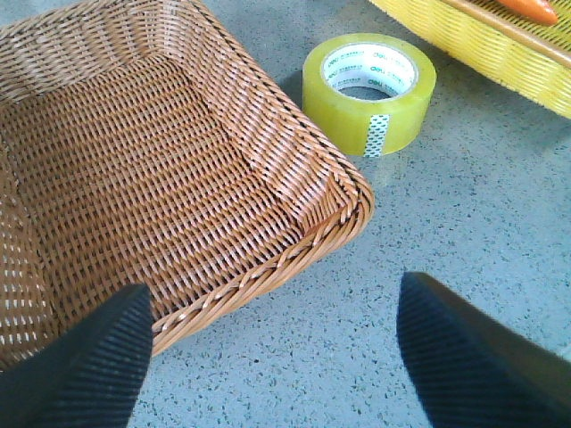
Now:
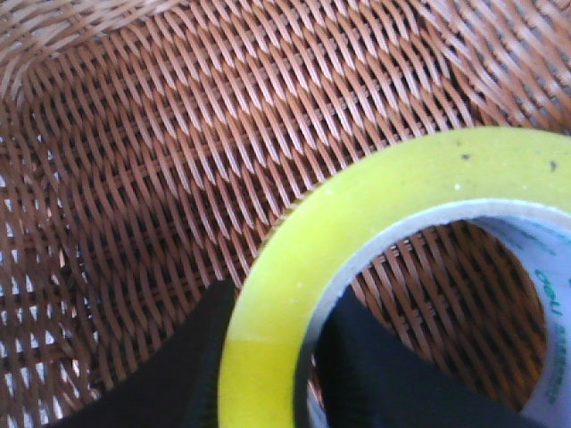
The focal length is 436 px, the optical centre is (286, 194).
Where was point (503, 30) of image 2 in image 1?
[215, 70]
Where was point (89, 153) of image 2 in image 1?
[30, 140]
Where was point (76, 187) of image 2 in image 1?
[21, 153]
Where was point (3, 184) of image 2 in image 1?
out of view
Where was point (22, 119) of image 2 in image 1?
out of view
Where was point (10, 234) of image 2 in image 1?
out of view
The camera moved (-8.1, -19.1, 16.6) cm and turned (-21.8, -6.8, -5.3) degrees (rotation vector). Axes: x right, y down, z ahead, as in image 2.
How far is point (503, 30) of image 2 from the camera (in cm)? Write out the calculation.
In image 1: (215, 70)
Lens distortion: small
With the camera's turn undone = (215, 70) rotated by (21.8, 6.8, 5.3) degrees = (281, -145)
Disparity in x = 281 - 503 = -222 px
Pixels from centre = 281 - 286 = -5 px
Depth = (focal length * move right - pixels from centre * move ahead) / disparity = (436 * (-8.1) - (-5) * 16.6) / (-222) = (-3531.6 - (-83)) / (-222) = -3448.6 / (-222) = 15.5 cm
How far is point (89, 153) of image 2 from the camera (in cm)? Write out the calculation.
In image 1: (30, 140)
Lens distortion: small
With the camera's turn undone = (30, 140) rotated by (21.8, 6.8, 5.3) degrees = (81, -61)
Disparity in y = -61 - 153 = -214 px
Pixels from centre = -61 - 194 = -255 px
Depth = (focal length * move down - pixels from centre * move ahead) / disparity = (436 * (-19.1) - (-255) * 16.6) / (-214) = (-8327.6 - (-4233)) / (-214) = -4094.6 / (-214) = 19.1 cm
